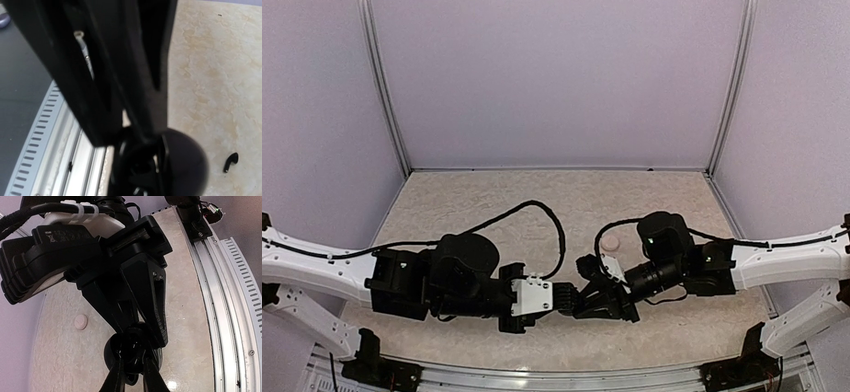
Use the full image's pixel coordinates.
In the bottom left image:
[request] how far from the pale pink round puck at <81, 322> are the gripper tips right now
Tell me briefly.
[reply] Distance is 35.6 centimeters.
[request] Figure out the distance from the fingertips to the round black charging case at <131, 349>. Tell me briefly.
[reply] 1.4 centimeters from the fingertips.
